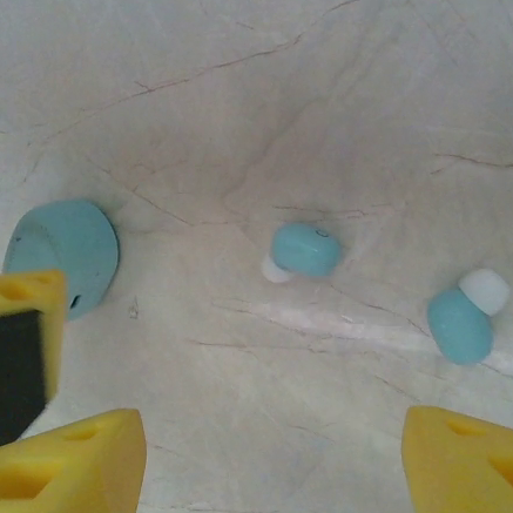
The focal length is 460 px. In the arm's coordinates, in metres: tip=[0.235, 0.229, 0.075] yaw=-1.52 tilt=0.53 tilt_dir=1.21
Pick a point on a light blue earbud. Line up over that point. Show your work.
Light blue earbud: pixel (305, 250)
Where the gripper would land: (367, 320)
Gap right in the picture: about -0.016 m
Gap up in the picture: about 0.025 m
Picture right, in the arm's axes = (cos(yaw), sin(yaw)) = (cos(-1.52), sin(-1.52)) = (0.051, -0.999)
Picture up, in the arm's axes = (-sin(yaw), cos(yaw)) = (0.999, 0.051)
Move = gap right * picture right + gap up * picture up = -0.016 * (0.051, -0.999) + 0.025 * (0.999, 0.051) = (0.024, 0.017) m
Goal = tip + move = (0.235, 0.229) + (0.024, 0.017) = (0.259, 0.246) m
Length of the move = sqrt(0.024^2 + 0.017^2) = 0.029 m
Already lined up (within 0.02 m)? 0.029 >= 0.02, so no
